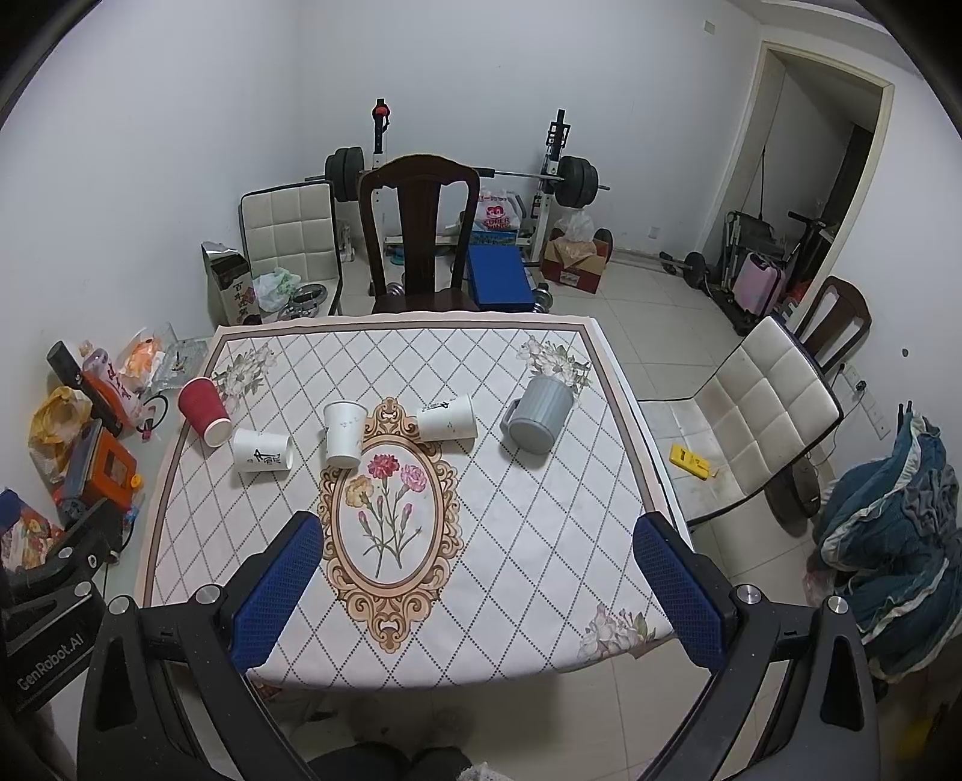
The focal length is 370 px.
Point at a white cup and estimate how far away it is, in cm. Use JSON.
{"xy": [346, 419], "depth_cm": 53.5}
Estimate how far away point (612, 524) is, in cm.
53.3
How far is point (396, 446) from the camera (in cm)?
58.9
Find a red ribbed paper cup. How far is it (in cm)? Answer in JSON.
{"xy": [198, 399], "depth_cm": 51.3}
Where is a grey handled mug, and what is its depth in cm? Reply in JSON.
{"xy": [533, 421], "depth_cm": 54.9}
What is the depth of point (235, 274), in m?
0.975
